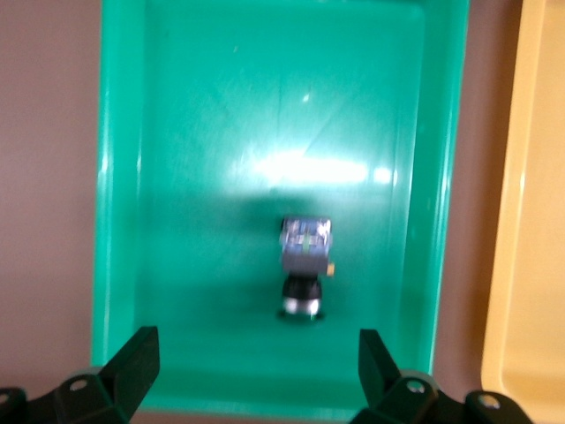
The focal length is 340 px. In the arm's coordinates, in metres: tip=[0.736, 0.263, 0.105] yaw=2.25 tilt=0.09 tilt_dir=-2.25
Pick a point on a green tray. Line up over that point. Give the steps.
Green tray: at (252, 112)
Where the gripper would land: (272, 285)
Gap right in the picture ≈ -0.013 m
Gap up in the picture ≈ 0.133 m
Picture right, in the arm's axes = (cos(yaw), sin(yaw)) = (cos(2.25), sin(2.25)) = (-0.628, 0.778)
Picture up, in the arm's axes = (-sin(yaw), cos(yaw)) = (-0.778, -0.628)
Move = gap right × picture right + gap up × picture up = -0.013 × (-0.628, 0.778) + 0.133 × (-0.778, -0.628) = (-0.095, -0.094) m
Target = tip + move = (0.736, 0.263) + (-0.095, -0.094) = (0.641, 0.169) m
Distance to move = √((-0.095)² + (-0.094)²) = 0.134 m
Lined up already (within 0.02 m)? 0.134 ≥ 0.02, so no
